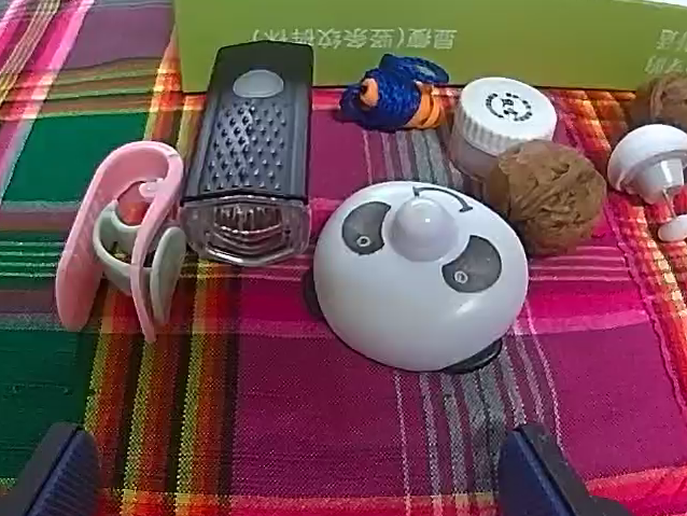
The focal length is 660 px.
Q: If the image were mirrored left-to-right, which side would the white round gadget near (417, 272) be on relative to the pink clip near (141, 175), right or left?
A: left
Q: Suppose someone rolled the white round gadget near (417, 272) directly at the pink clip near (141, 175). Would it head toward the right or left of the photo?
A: left
